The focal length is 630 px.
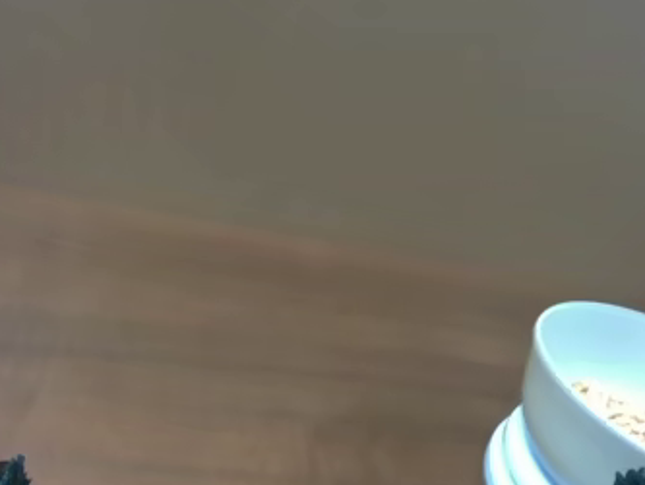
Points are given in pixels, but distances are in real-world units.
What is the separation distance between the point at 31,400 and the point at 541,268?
533 mm

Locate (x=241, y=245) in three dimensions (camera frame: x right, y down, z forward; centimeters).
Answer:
(-7.6, 0.3, 59.2)

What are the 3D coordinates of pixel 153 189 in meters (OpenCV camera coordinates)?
(-0.159, -0.050, 0.605)

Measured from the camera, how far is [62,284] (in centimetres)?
46.0

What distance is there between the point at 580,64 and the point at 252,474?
483 millimetres

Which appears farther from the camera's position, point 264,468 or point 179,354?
point 179,354

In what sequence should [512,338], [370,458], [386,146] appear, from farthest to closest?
[386,146], [512,338], [370,458]

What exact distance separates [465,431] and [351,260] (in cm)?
24.0

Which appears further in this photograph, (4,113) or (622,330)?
(4,113)

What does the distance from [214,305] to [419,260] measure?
0.257 metres

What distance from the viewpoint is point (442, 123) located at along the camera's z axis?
60.7 cm

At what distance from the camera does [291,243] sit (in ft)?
2.046

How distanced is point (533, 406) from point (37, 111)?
476mm

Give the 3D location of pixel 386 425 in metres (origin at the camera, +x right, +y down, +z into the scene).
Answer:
(0.042, 0.120, 0.405)

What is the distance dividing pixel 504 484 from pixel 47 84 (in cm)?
48.3

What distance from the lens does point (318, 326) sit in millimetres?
496

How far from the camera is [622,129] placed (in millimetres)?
629

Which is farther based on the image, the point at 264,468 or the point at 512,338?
the point at 512,338

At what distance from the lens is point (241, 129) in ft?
1.936

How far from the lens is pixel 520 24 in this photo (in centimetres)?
57.4

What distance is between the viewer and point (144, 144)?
23.07 inches

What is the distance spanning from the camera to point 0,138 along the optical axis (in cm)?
56.9

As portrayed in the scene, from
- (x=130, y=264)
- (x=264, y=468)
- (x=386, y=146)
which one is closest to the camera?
(x=264, y=468)
